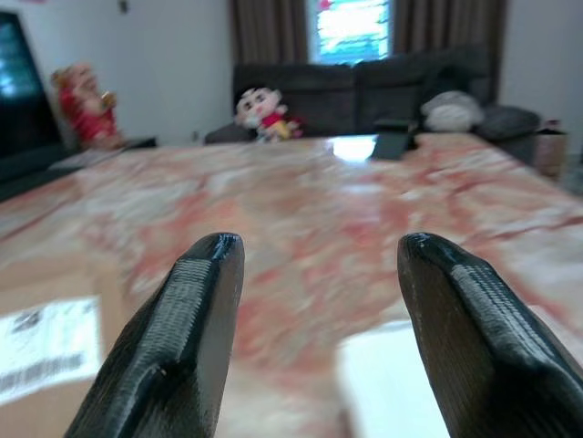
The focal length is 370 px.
How far is the point at (518, 259) from where the picture was taken?
A. 19 inches
B. 42 inches
C. 29 inches
D. 13 inches
D

Please identify which of the point at (371, 399) and the point at (413, 135) is nearest the camera.
A. the point at (371, 399)
B. the point at (413, 135)
A

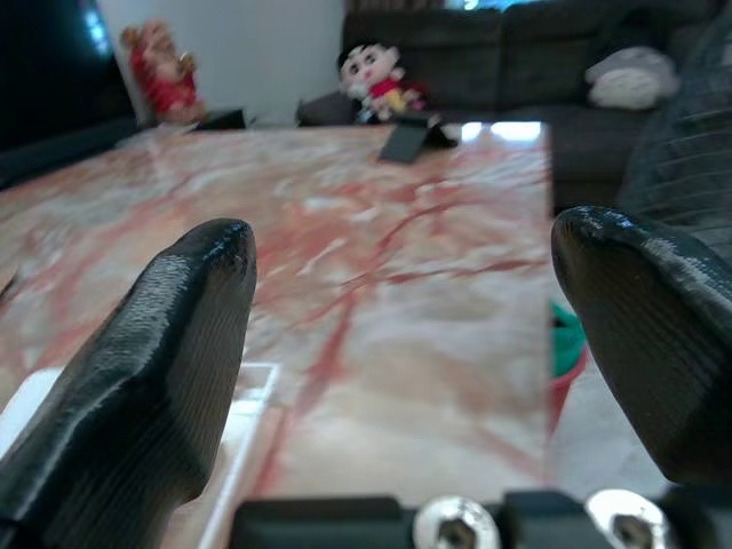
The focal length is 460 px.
How far is the point at (257, 152) from where the picture was taken?
A. 66 inches
B. 32 inches
B

Please identify which of the point at (329, 275) and the point at (413, 463) is nearest the camera.
A. the point at (413, 463)
B. the point at (329, 275)
A

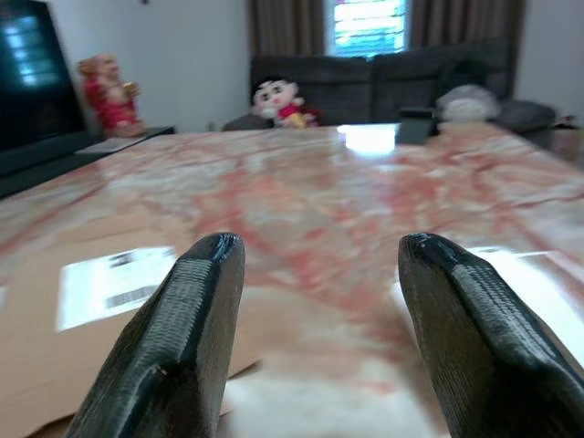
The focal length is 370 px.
How far is the point at (33, 219) from where the picture was taken?
A. 9 inches
B. 20 inches
B

Please identify which of the point at (157, 144) and the point at (237, 296) is nearest the camera.
A. the point at (237, 296)
B. the point at (157, 144)
A

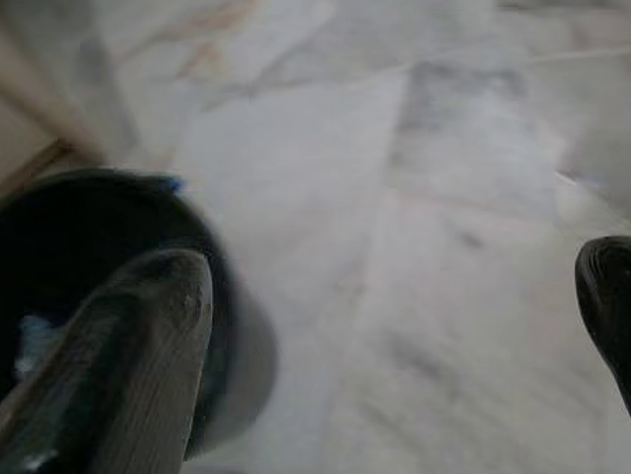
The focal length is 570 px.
How far is the point at (63, 2) from where the picture was taken?
A. 35 inches
B. 17 inches
A

Please identify which of the point at (399, 89) and the point at (371, 364) is nearest the camera.
A. the point at (371, 364)
B. the point at (399, 89)
A

